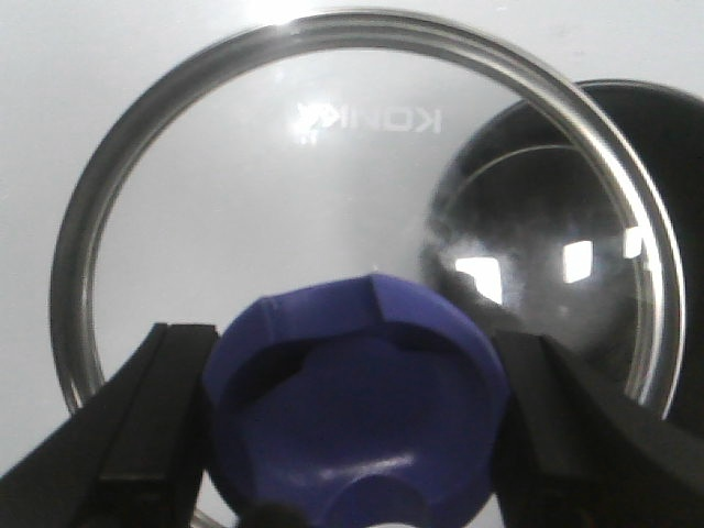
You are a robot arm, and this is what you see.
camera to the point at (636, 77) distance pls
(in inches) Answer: 12.5 inches
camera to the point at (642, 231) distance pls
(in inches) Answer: 7.1 inches
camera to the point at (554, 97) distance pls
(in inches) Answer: 6.4 inches
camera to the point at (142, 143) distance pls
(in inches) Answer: 5.9 inches
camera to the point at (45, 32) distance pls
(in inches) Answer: 13.8 inches
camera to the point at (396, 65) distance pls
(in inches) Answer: 13.2 inches
